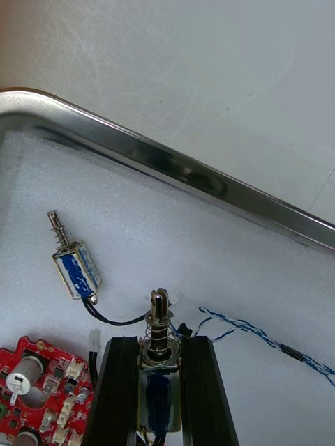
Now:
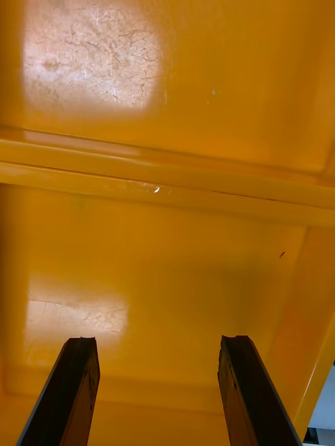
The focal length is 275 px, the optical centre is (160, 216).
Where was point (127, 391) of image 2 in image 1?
out of view
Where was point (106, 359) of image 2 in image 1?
out of view
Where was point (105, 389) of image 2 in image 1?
out of view
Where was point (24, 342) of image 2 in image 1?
out of view
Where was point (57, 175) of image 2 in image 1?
out of view
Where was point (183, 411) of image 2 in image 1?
out of view
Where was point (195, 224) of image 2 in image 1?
out of view
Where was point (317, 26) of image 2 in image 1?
out of view
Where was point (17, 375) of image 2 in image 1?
out of view
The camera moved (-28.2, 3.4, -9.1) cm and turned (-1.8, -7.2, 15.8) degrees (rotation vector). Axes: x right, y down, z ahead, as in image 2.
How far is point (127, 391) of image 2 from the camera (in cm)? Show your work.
Match in image 1: out of view, so can't triangulate
Depth by eye ≈ 32.3 cm
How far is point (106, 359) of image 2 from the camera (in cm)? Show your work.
Match in image 1: out of view, so can't triangulate
Depth by eye ≈ 30.9 cm
